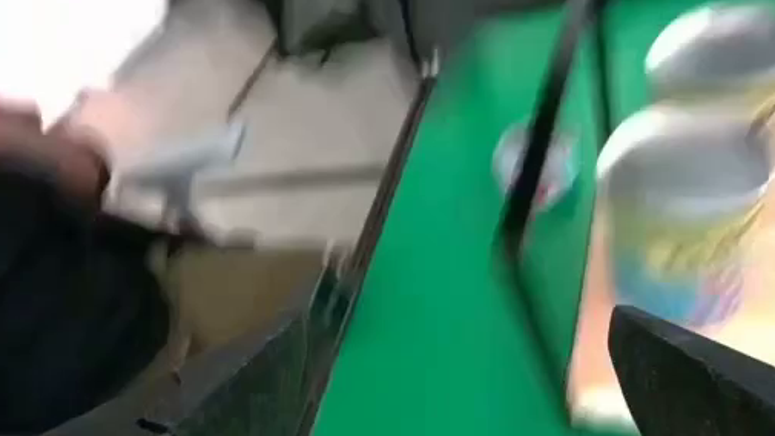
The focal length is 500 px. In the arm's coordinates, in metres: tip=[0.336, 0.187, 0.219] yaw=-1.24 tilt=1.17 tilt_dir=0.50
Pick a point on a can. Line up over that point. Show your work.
Can: pixel (686, 158)
Going straight down, the gripper lands: below the picture
Offset right in the picture ≈ 0.083 m
Offset up in the picture ≈ 0.111 m
Picture right, in the arm's axes = (cos(yaw), sin(yaw)) = (cos(-1.24), sin(-1.24)) = (0.325, -0.946)
Picture up, in the arm's axes = (-sin(yaw), cos(yaw)) = (0.946, 0.325)
Move = offset right · picture right + offset up · picture up = 0.083 · (0.325, -0.946) + 0.111 · (0.946, 0.325) = (0.132, -0.042) m
New position = tip + move = (0.336, 0.187) + (0.132, -0.042) = (0.468, 0.145) m
Distance to move = √(0.132² + (-0.042)²) = 0.139 m
Lined up before moving (within 0.02 m)? 0.139 ≥ 0.02, so no
